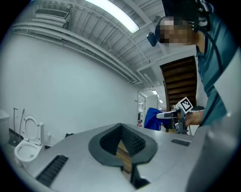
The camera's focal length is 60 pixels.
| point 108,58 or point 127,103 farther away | point 127,103 |
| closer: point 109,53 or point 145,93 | point 109,53 |
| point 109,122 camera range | 160 centimeters |
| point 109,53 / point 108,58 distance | 19 centimeters |
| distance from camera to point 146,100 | 337 centimeters |
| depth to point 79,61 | 127 centimeters |
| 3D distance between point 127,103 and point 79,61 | 215 centimeters |
